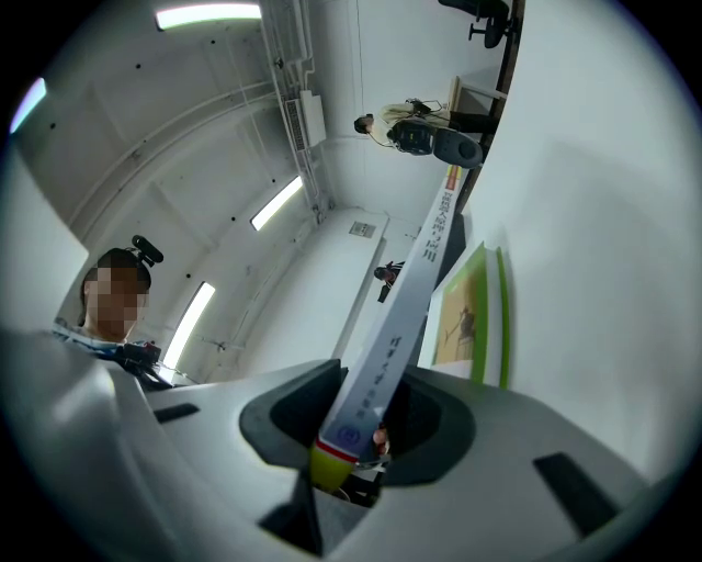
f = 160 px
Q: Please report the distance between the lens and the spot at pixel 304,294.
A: 120.5 in
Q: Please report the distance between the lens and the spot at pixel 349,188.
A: 146.2 in
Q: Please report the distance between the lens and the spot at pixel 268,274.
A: 108.9 in
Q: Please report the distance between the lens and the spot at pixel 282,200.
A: 88.9 in
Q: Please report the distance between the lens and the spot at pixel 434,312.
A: 18.1 in
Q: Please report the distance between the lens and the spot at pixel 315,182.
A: 125.8 in
